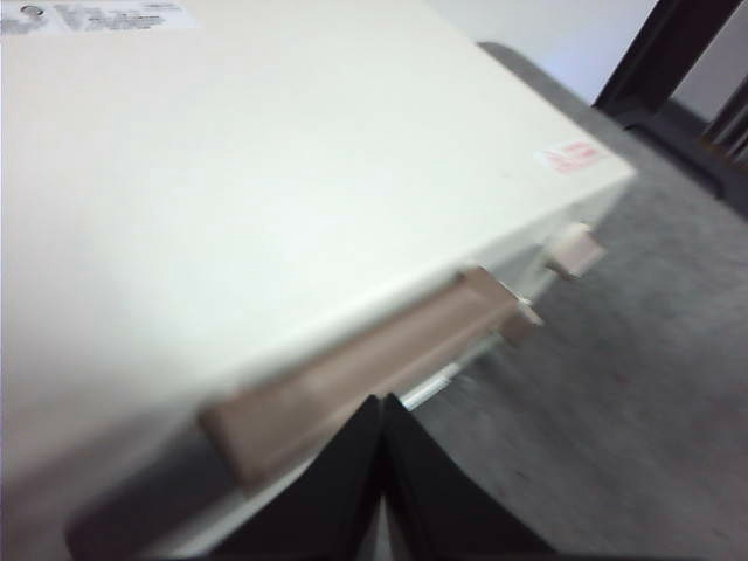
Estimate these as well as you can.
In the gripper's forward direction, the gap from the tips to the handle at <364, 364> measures 6 cm.
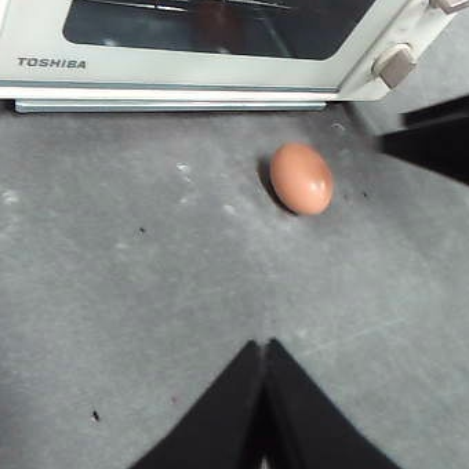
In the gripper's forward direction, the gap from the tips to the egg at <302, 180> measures 33 cm.
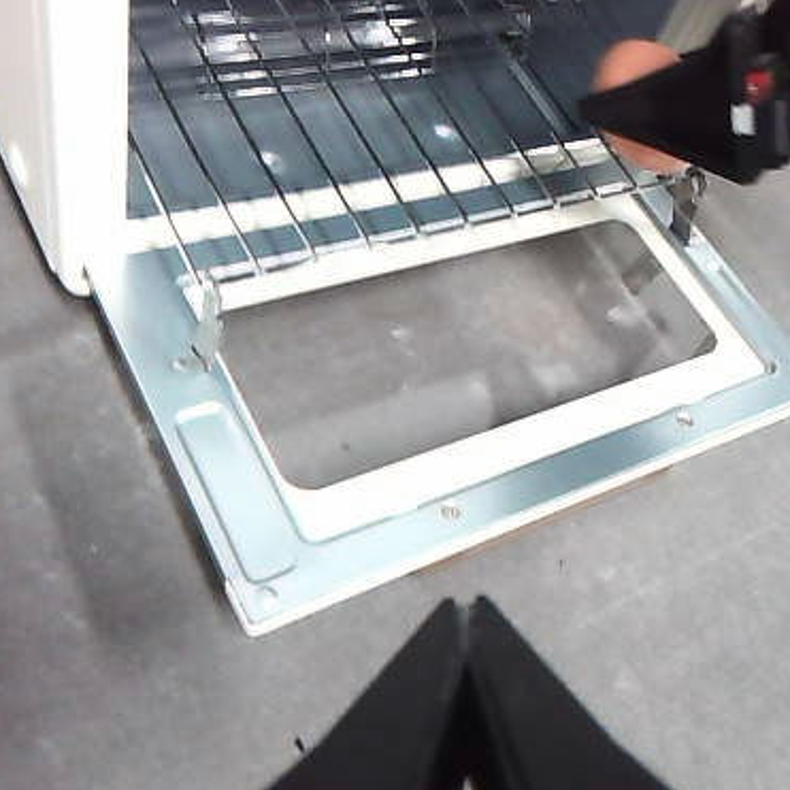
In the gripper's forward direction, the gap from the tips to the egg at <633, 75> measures 32 cm.
